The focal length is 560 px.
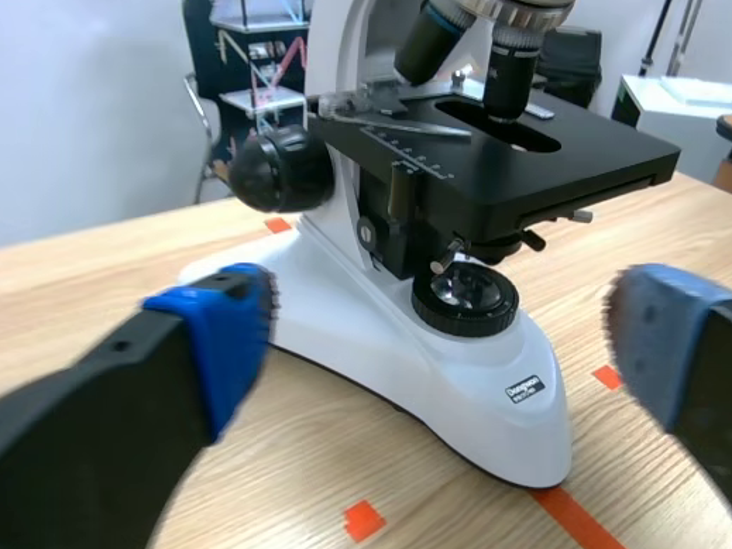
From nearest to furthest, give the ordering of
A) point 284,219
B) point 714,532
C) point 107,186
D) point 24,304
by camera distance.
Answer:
point 714,532 < point 24,304 < point 284,219 < point 107,186

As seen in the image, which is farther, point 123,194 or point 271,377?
point 123,194

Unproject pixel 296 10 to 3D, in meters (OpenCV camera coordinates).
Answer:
(-0.147, -0.567, 1.216)

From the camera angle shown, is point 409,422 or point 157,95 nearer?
point 409,422

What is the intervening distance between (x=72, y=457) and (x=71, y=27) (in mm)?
1414

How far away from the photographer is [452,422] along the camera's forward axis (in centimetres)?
31.0

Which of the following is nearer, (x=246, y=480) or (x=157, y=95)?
(x=246, y=480)

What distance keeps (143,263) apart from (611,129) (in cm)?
39.0

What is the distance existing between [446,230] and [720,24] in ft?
8.367

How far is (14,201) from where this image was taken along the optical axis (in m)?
1.306

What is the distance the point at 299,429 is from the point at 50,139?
4.053 feet

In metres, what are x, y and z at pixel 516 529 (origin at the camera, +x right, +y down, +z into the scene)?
(0.082, 0.139, 0.292)

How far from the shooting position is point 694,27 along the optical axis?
2164mm

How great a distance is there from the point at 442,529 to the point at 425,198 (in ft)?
0.592

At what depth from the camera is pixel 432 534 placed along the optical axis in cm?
29.0

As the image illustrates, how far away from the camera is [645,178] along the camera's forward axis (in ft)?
0.842

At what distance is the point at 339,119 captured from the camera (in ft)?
0.891

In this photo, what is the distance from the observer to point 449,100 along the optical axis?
1.008ft

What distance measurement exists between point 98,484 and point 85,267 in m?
0.455

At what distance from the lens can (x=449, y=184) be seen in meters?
0.218

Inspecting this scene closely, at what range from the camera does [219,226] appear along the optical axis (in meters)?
0.552

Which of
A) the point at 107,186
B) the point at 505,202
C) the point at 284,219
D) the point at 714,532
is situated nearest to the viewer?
the point at 505,202

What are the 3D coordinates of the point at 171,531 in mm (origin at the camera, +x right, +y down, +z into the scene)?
(-101, 134, 287)
